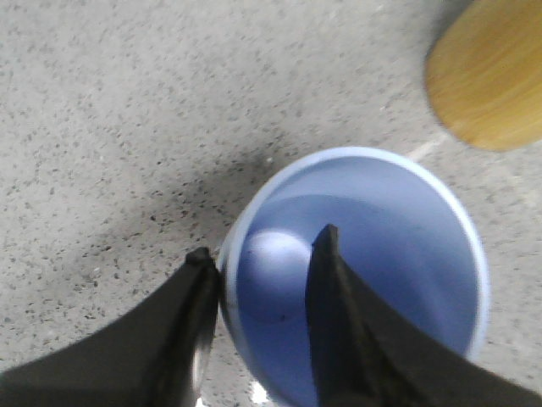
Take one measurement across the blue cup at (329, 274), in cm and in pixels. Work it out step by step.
Actual size: about 7.9 cm
Endpoints: (223, 307), (475, 231)
Size in the image = sqrt((475 - 223)^2 + (307 - 231)^2) = 263 px
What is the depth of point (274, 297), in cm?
18.9
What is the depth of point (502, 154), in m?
0.239
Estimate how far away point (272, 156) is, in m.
0.229
